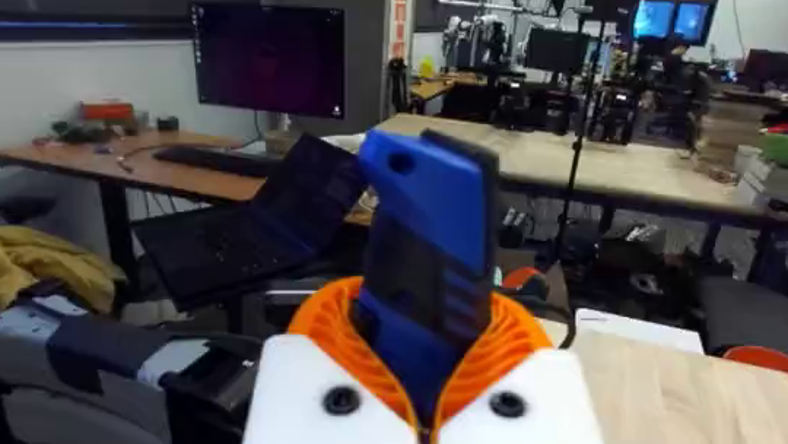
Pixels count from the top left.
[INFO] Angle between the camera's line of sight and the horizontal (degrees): 18
